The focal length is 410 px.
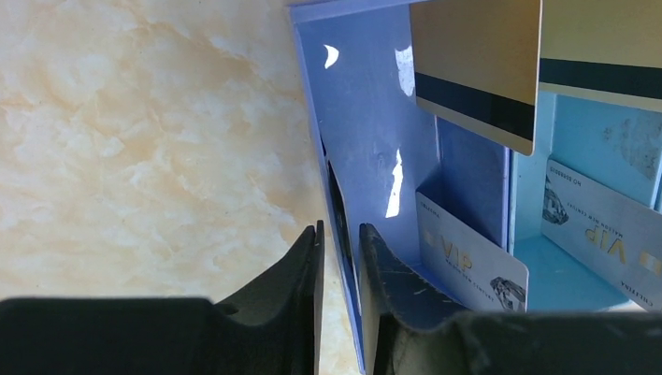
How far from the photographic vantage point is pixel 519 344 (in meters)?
0.03

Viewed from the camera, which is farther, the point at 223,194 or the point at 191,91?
the point at 223,194

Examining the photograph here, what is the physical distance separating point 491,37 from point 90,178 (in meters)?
0.20

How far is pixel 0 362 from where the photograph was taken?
0.103ft

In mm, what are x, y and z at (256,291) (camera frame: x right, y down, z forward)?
(-16, 22, 86)

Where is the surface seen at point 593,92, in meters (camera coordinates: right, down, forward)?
(0.125, -0.046, 0.188)

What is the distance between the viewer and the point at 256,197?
22.6cm

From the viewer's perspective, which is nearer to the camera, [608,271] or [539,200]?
[608,271]

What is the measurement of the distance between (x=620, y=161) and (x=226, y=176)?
0.20m

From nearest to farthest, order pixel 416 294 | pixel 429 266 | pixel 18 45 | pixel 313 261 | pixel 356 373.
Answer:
pixel 416 294
pixel 313 261
pixel 18 45
pixel 429 266
pixel 356 373

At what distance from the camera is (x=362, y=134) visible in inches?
8.52

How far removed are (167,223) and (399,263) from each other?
0.16 m

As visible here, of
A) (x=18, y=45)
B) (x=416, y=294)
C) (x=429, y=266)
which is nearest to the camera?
(x=416, y=294)

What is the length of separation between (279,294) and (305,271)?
0.01 meters

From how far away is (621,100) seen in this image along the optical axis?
0.18 metres

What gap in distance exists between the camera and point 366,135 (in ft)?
0.71

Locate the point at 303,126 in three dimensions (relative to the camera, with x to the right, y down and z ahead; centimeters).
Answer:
(-1.5, -3.2, 21.3)

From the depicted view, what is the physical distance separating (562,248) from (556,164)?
5.6cm

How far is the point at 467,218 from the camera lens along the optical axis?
0.21 metres

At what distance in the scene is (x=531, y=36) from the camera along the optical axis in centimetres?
12.4

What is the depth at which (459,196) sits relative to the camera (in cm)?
21.2

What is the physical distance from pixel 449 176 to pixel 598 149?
7.7 cm
